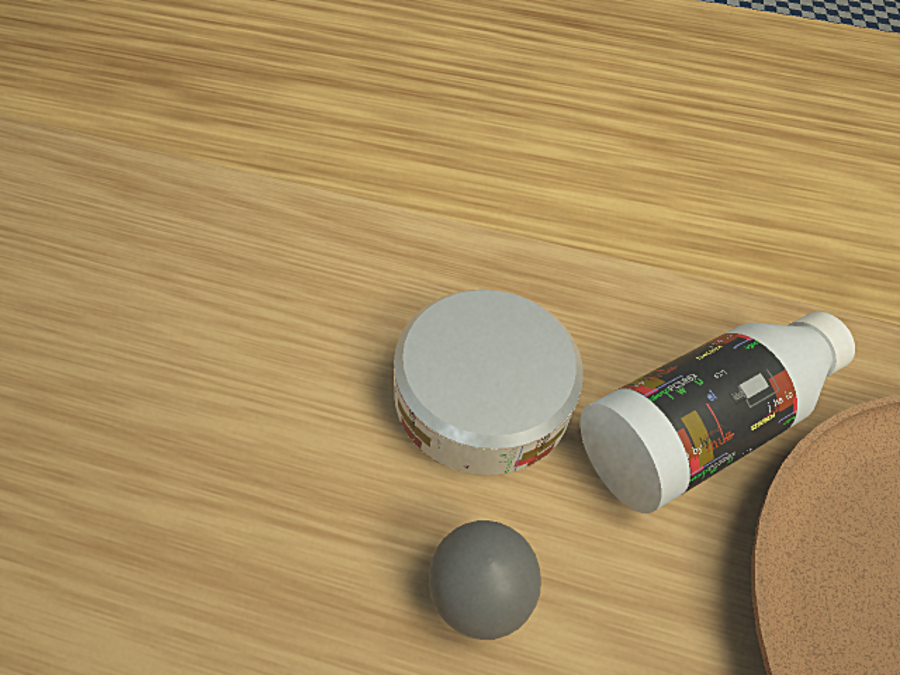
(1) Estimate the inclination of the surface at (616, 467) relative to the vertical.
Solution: Approximately 0 deg
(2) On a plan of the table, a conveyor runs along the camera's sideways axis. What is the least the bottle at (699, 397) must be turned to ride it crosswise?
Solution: Approximately 55 deg
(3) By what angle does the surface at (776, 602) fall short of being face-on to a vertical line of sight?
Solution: Approximately 25 deg
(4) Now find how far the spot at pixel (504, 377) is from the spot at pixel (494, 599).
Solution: Approximately 9 cm
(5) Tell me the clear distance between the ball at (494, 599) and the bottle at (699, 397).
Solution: Approximately 5 cm
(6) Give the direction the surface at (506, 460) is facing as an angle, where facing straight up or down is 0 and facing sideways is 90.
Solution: Approximately 90 deg
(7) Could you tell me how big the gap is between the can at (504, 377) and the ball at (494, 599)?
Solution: Approximately 3 cm
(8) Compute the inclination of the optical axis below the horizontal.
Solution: Approximately 54 deg
